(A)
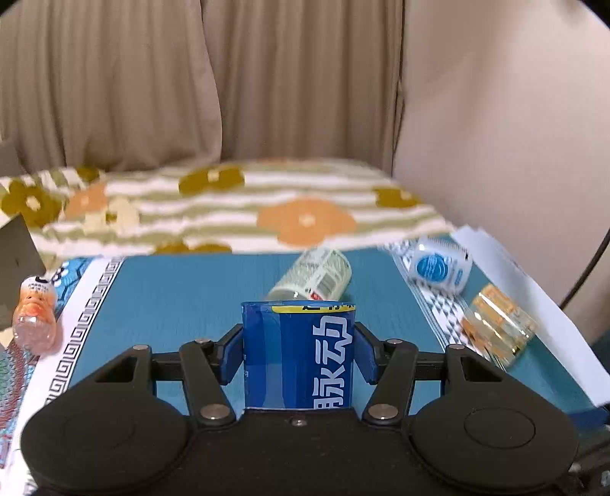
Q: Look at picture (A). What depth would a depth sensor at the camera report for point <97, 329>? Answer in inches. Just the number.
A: 10.1
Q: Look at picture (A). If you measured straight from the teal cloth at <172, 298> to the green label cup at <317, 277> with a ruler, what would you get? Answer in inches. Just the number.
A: 6.8
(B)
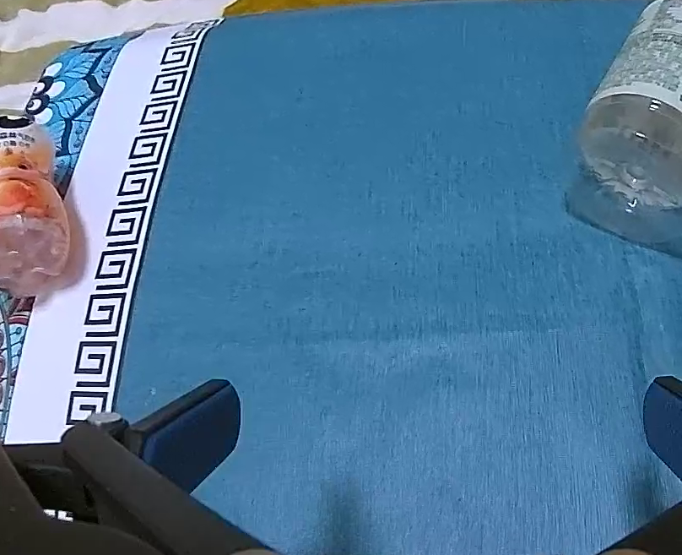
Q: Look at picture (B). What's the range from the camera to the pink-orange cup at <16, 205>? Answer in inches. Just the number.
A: 10.3
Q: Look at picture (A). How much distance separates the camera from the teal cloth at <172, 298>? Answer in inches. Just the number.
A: 12.1
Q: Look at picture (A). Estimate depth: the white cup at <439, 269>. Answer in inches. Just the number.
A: 12.2
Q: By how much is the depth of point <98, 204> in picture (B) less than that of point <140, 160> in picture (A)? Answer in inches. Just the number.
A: 35.6
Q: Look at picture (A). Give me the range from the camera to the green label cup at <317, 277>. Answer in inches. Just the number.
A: 10.0
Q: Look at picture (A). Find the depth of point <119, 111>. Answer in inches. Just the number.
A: 40.8
